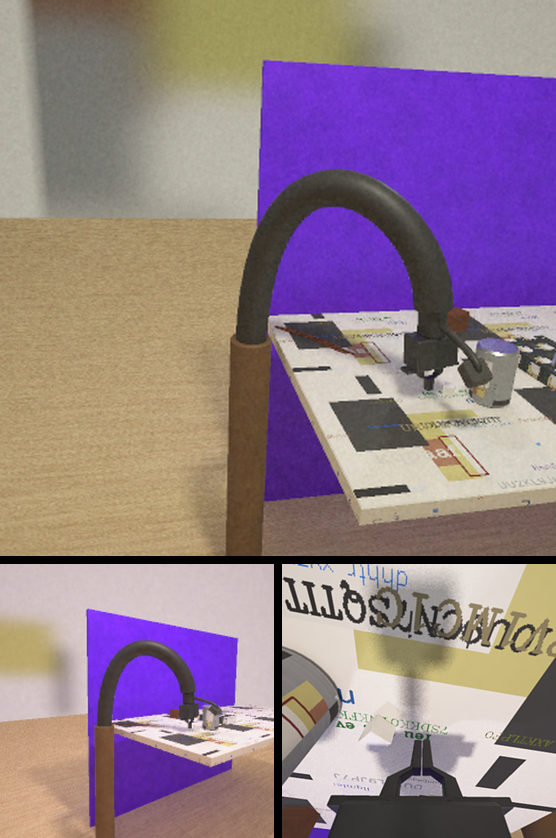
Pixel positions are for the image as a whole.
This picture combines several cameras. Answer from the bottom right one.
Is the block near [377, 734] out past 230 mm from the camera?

no

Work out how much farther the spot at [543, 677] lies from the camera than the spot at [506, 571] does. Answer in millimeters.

29

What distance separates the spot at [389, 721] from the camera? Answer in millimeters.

137

